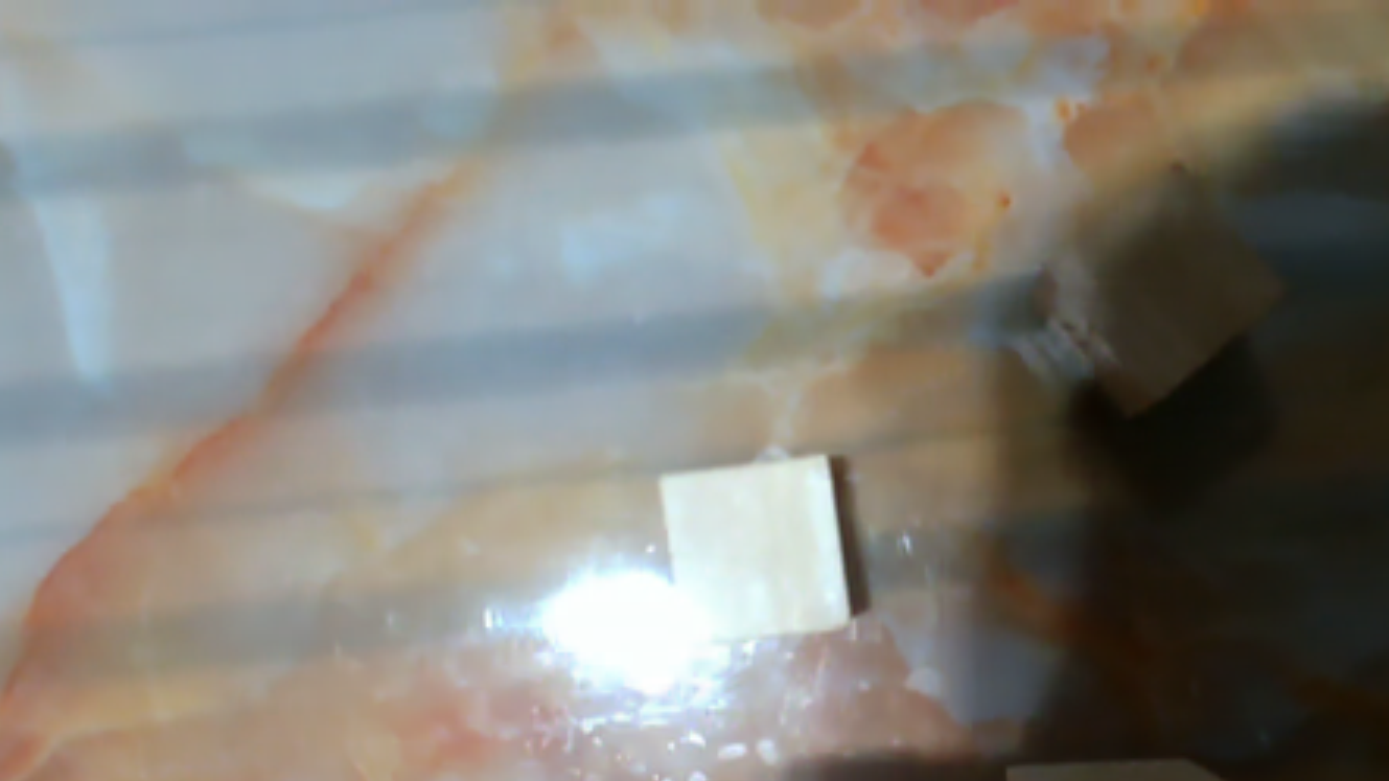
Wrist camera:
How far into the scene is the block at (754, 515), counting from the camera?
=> I'd say 239 mm.
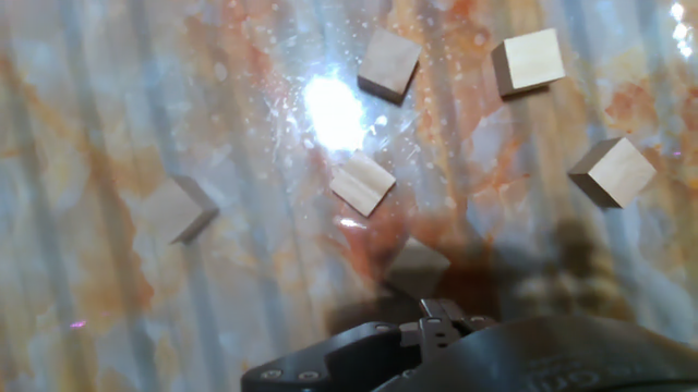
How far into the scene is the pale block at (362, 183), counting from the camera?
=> I'd say 292 mm.
